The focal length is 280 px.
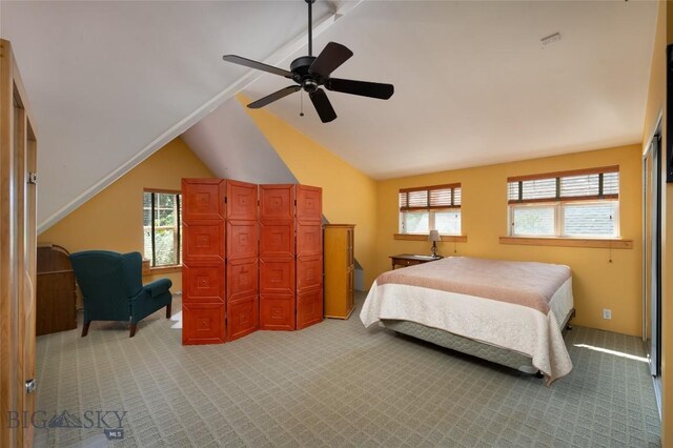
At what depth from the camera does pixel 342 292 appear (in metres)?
4.25

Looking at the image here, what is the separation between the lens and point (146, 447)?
180 centimetres

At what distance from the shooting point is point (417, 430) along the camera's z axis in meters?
1.93

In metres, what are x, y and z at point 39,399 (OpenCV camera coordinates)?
(-2.40, 1.41, 2.28)

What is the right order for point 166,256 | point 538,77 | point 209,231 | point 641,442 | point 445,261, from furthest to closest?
point 166,256, point 445,261, point 209,231, point 538,77, point 641,442

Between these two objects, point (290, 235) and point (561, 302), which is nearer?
point (561, 302)

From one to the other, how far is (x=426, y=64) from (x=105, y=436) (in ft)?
13.0

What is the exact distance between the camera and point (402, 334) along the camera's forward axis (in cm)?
358

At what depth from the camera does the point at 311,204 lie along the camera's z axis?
4.04 meters

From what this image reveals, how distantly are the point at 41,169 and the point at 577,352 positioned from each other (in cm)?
556

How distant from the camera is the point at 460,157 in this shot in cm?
453

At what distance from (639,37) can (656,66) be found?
267mm

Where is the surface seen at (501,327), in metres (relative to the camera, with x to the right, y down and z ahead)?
(1.48, 0.93, 2.55)

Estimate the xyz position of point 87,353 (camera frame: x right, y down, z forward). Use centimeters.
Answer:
(-272, 142, 309)

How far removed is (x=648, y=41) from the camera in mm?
2131

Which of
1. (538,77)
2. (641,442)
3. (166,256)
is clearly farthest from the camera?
(166,256)

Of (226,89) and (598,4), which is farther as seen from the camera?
(226,89)

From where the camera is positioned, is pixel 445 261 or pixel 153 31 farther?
pixel 445 261

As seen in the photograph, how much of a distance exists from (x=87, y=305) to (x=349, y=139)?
415cm

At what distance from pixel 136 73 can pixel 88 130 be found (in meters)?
0.76

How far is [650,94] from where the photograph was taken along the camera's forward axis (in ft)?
8.26

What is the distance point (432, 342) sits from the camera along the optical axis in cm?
306

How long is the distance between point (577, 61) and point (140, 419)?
177 inches
